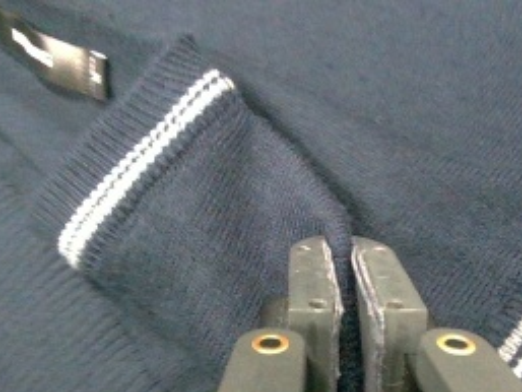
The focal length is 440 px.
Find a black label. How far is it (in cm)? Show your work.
Location: (68, 66)
Edges: (41, 76), (58, 39)
Apparent size = √((58 − 41)² + (76 − 39)²) = 41 px
Physical size ≈ 1.7 cm
Depth = focal length × physical size / apparent size = 440 × 1.7 / 41 = 18.2 cm
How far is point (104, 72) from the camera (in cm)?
16.5
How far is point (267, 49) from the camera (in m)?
0.171
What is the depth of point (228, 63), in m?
0.170
